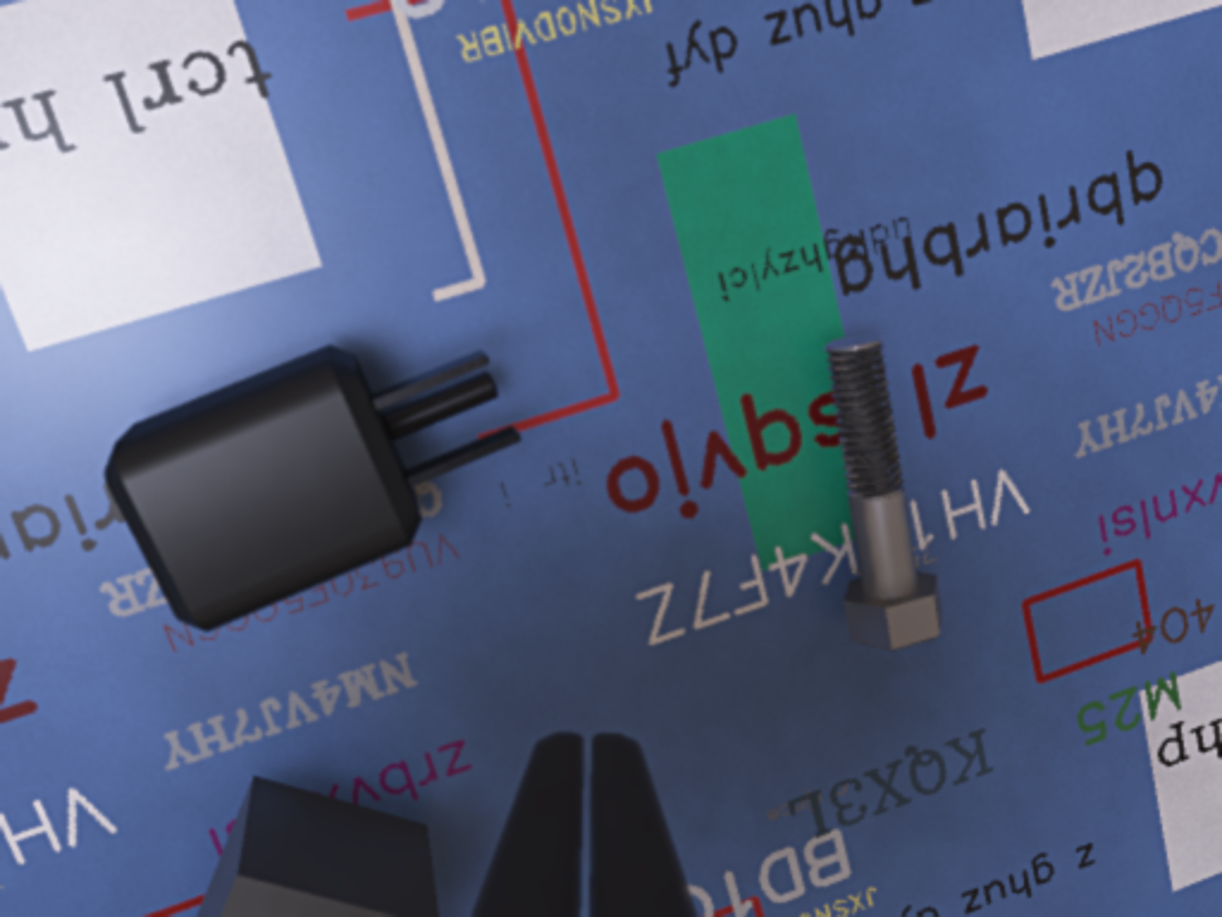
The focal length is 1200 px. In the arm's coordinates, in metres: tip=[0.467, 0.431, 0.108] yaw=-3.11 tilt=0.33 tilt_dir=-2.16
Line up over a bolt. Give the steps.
Bolt: at (879, 507)
Going straight down, the gripper lands at: (483, 510)
Offset right in the image ≈ 0.066 m
Offset up in the image ≈ 0.002 m
Image right, in the arm's axes = (cos(yaw), sin(yaw)) = (cos(-3.11), sin(-3.11)) = (-1.000, -0.032)
Image up, in the arm's axes = (-sin(yaw), cos(yaw)) = (0.032, -1.000)
Move = offset right × image right + offset up × image up = 0.066 × (-1.000, -0.032) + 0.002 × (0.032, -1.000) = (-0.066, -0.004) m
Target = tip + move = (0.467, 0.431) + (-0.066, -0.004) = (0.401, 0.427) m
Length of the move = √((-0.066)² + (-0.004)²) = 0.066 m
Already lined up (within 0.02 m)? 0.066 ≥ 0.02, so no
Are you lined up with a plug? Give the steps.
Plug: at (285, 481)
Going straight down, the gripper lands at: (483, 510)
Offset right in the image ≈ -0.031 m
Offset up in the image ≈ 0.013 m
Image right, in the arm's axes = (cos(yaw), sin(yaw)) = (cos(-3.11), sin(-3.11)) = (-1.000, -0.032)
Image up, in the arm's axes = (-sin(yaw), cos(yaw)) = (0.032, -1.000)
Move = offset right × image right + offset up × image up = -0.031 × (-1.000, -0.032) + 0.013 × (0.032, -1.000) = (0.031, -0.012) m
Target = tip + move = (0.467, 0.431) + (0.031, -0.012) = (0.498, 0.419) m
Length of the move = √(0.031² + (-0.012)²) = 0.033 m
Lined up (within 0.02 m)? 0.033 ≥ 0.02, so no
